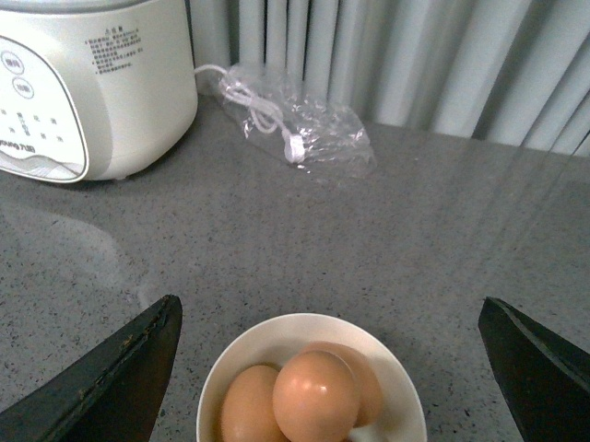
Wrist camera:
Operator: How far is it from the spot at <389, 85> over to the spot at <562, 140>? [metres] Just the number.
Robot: 0.259
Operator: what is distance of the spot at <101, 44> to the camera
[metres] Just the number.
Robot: 0.285
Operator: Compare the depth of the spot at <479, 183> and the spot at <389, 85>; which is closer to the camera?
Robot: spot at <479, 183>
